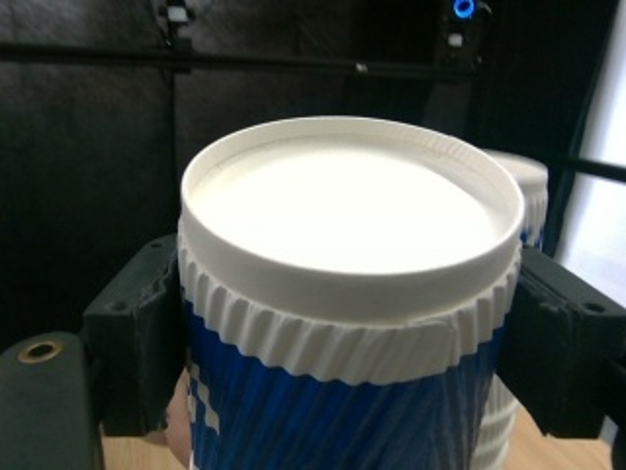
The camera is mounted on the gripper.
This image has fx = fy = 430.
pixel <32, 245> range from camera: 3.5 feet
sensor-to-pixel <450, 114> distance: 5.0 feet
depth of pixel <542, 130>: 4.4 feet
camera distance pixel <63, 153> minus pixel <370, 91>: -1.0 feet
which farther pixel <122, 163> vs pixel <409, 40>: pixel <409, 40>
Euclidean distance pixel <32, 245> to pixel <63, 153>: 0.8 feet
